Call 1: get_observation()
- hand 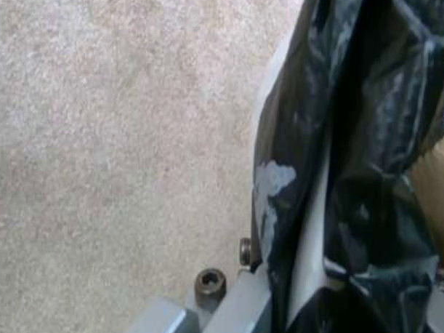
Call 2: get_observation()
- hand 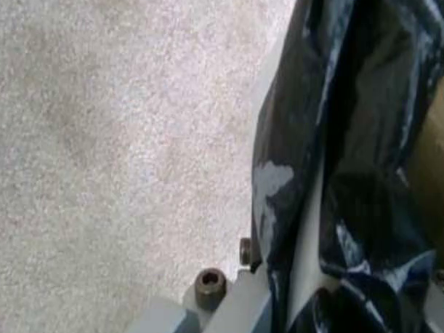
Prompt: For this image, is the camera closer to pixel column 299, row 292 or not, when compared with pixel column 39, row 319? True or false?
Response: true

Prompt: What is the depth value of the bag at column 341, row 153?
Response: The estimated depth of the bag at column 341, row 153 from the camera is 0.085 metres.

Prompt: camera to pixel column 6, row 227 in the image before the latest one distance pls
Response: Seen from the camera, pixel column 6, row 227 in the image before the latest one lies at a depth of 0.340 metres.

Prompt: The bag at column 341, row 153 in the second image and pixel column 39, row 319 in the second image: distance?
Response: The distance separating the bag at column 341, row 153 in the second image and pixel column 39, row 319 in the second image is roughly 0.319 metres.

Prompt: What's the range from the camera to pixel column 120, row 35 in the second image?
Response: The z-distance from the camera to pixel column 120, row 35 in the second image is 0.356 metres.

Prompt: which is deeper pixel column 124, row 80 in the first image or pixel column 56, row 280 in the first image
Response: Measured from the camera, the farther of pixel column 124, row 80 in the first image and pixel column 56, row 280 in the first image is pixel column 124, row 80 in the first image.

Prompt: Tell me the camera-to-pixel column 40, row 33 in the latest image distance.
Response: Seen from the camera, pixel column 40, row 33 in the latest image lies at a depth of 0.312 metres.

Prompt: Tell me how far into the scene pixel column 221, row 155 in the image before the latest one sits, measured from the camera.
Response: Pixel column 221, row 155 in the image before the latest one lies at roughly 0.495 metres from the camera.

